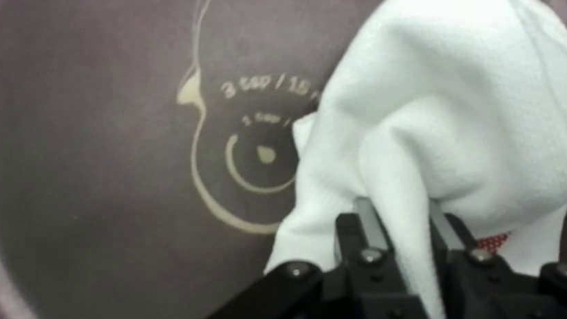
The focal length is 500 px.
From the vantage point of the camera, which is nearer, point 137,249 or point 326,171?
point 326,171

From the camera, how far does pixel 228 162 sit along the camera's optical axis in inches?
7.66

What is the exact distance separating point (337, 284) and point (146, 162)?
0.334 feet

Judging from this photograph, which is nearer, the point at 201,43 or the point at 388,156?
the point at 388,156

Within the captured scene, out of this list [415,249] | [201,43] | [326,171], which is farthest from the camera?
[201,43]

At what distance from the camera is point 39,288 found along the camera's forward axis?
0.202 metres

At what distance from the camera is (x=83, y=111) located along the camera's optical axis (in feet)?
0.641

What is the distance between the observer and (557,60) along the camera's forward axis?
14.4cm

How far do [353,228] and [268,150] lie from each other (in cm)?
5.6

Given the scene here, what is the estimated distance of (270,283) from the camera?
0.114 metres

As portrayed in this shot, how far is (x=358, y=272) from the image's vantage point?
12.0 centimetres

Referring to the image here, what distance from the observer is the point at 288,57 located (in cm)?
19.1

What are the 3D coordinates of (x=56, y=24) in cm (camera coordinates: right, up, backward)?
(-8.5, 5.0, -19.4)

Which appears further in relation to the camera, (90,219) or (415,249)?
(90,219)

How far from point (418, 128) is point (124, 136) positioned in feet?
0.365

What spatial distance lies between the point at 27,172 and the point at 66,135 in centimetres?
2.1

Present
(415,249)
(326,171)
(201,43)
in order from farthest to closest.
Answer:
(201,43), (326,171), (415,249)

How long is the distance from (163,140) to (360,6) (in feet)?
0.294

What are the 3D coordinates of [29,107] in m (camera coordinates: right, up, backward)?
(-0.096, 0.020, -0.196)

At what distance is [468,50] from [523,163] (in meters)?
0.036

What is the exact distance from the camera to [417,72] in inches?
5.79

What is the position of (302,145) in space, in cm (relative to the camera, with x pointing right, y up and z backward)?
(0.7, 0.5, -18.5)

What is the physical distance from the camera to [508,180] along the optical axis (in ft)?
0.477
